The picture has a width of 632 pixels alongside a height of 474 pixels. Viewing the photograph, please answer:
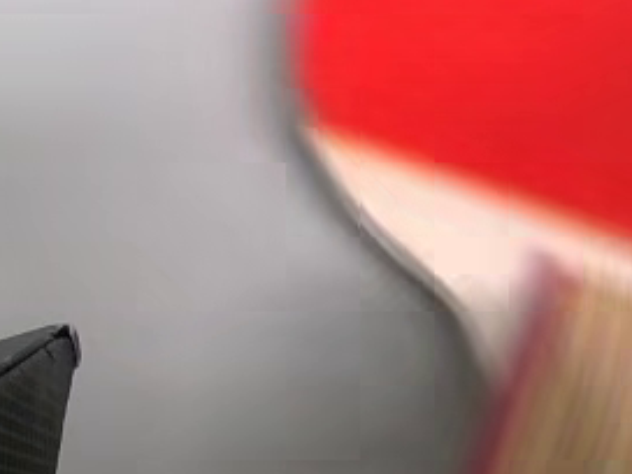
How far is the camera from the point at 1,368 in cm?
8.2

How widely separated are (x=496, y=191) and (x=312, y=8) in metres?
0.06

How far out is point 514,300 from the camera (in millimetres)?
164

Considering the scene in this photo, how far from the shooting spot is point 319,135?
0.595 feet

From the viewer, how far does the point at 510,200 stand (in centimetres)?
17.6

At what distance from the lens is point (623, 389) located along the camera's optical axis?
142 millimetres

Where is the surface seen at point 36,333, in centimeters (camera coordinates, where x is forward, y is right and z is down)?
(10.1, -3.1, 1.1)

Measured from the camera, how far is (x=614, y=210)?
0.18 metres

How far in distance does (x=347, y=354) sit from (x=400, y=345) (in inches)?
0.40

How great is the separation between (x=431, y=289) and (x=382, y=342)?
14 mm

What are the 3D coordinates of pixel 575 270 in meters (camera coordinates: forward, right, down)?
(0.168, 0.047, 0.006)

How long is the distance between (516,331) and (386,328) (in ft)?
0.08

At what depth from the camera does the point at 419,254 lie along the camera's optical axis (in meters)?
0.17

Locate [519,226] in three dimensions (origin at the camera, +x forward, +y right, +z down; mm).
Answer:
(173, 38, -2)

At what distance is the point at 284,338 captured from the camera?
168mm

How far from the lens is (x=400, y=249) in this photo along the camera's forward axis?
6.84 inches
